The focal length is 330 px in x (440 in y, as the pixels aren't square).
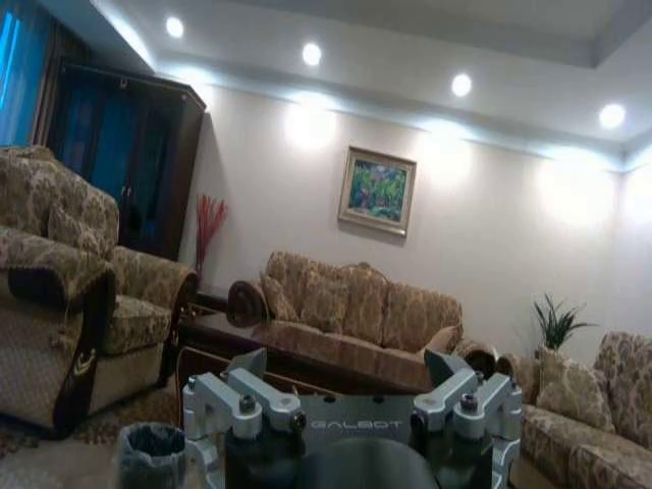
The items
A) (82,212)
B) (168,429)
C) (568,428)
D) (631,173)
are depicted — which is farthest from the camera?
(631,173)

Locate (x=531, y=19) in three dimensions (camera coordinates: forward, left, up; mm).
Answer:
(2654, -1631, 1387)

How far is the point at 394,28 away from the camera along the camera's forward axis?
2858 millimetres

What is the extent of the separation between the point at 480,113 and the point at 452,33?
3.438 feet

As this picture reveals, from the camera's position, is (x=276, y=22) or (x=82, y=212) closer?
(x=82, y=212)

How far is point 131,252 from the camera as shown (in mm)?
2464

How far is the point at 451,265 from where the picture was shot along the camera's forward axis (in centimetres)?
360.7

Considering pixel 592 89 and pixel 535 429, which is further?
pixel 592 89

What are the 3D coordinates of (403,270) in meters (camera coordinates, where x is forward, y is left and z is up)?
(3.648, -0.821, -0.181)

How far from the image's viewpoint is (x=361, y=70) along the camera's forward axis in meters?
3.501

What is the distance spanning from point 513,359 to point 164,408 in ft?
7.869

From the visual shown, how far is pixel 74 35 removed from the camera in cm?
379.9

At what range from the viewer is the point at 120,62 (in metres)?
4.053

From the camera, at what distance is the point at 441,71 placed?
125.64 inches

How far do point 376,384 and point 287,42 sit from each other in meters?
2.814

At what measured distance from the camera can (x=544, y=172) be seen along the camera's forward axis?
359.3 cm

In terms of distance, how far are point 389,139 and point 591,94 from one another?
6.127ft

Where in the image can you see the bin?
(151, 454)
